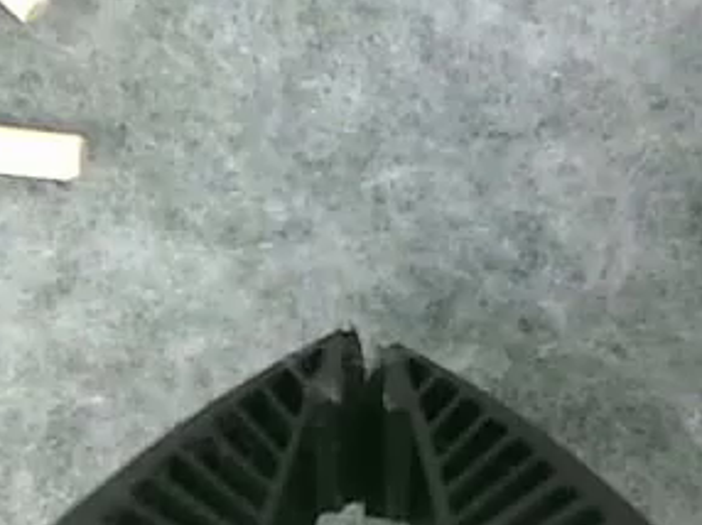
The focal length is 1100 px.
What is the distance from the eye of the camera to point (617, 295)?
13.5cm

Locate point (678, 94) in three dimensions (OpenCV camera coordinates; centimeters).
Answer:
(4.1, -2.1, 13.6)

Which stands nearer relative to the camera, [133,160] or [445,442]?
[445,442]

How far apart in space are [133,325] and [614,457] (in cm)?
6.1

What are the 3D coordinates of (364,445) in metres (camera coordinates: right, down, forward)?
(0.002, 0.021, 0.129)

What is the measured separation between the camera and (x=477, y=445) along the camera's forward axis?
0.114 meters

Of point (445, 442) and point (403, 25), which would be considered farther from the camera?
point (403, 25)

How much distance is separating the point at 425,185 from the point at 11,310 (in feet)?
0.171

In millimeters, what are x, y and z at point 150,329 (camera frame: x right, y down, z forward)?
(-24, 8, 138)

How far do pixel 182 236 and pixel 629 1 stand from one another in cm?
6.3

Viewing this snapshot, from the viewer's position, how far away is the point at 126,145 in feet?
0.456

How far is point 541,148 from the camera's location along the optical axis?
5.37 inches

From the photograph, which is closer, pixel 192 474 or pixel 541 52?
pixel 192 474

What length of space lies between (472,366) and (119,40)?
60 mm

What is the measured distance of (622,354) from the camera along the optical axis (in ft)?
0.443

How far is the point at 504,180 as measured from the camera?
0.137 m

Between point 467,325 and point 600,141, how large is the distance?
0.028 meters

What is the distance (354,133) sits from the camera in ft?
0.452

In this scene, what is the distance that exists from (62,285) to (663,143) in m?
0.076

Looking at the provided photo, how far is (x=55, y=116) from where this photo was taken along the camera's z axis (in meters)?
0.139

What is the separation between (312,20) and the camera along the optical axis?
0.455ft
